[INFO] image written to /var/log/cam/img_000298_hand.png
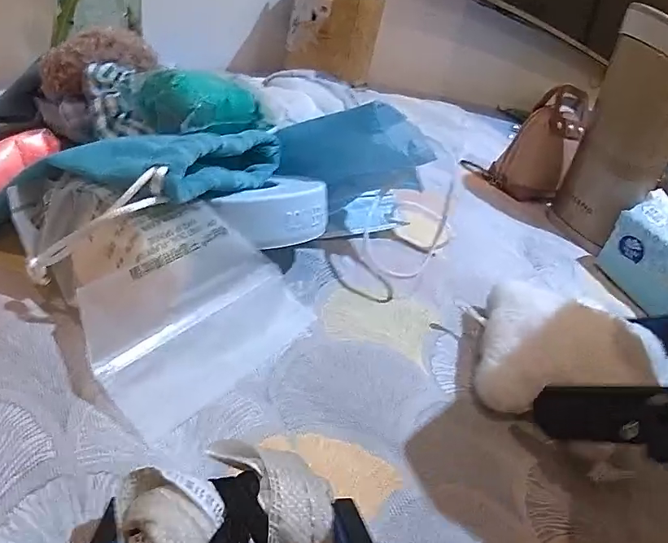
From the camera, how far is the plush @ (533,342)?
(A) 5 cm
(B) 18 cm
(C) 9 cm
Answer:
(B)
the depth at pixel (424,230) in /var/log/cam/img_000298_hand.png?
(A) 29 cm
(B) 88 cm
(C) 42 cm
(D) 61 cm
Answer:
(A)
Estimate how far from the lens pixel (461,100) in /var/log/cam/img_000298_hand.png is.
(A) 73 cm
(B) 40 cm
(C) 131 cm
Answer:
(A)
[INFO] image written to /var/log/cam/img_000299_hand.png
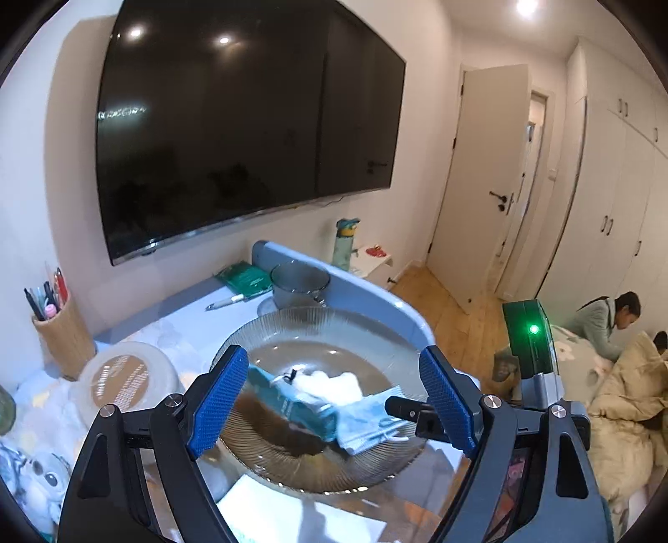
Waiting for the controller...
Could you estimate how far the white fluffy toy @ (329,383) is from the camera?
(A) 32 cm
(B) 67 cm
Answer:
(A)
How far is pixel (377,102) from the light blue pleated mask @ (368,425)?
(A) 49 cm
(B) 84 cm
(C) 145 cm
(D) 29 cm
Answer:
(B)
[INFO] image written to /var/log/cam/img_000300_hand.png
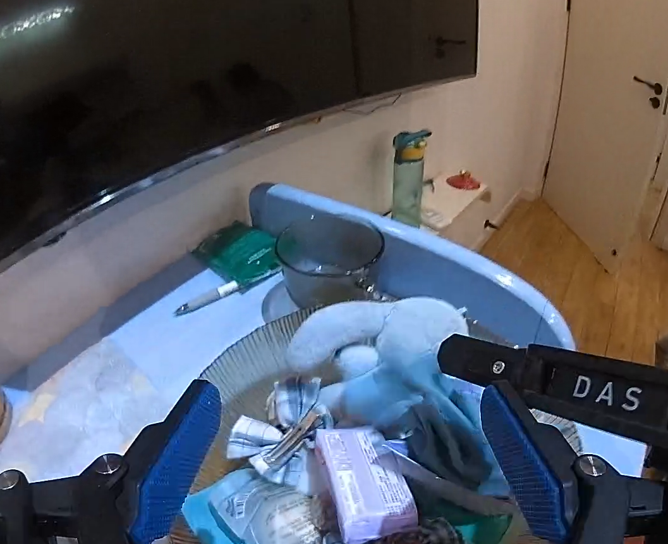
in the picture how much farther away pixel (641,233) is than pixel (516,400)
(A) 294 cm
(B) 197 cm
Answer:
(B)
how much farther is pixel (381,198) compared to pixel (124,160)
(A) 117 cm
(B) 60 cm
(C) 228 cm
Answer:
(B)
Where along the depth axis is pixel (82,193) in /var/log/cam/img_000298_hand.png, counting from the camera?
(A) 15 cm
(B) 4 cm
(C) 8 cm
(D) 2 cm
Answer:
(A)
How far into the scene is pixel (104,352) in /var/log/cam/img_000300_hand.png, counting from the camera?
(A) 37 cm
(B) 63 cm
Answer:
(A)
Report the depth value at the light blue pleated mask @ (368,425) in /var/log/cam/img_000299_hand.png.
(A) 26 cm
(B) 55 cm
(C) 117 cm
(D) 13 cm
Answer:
(A)
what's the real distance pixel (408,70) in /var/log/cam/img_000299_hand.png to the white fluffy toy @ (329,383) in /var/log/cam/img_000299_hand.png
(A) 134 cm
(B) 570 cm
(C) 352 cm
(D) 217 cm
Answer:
(A)
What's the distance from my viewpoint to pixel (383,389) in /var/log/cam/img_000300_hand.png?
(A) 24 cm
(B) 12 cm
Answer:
(A)
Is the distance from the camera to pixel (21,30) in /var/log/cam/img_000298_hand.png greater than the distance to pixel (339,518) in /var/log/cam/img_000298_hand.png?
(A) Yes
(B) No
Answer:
(A)
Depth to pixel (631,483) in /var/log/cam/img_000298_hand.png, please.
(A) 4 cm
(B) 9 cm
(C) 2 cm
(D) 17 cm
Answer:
(D)
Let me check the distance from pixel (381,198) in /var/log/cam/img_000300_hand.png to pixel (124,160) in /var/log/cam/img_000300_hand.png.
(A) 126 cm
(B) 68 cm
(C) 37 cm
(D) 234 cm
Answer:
(B)
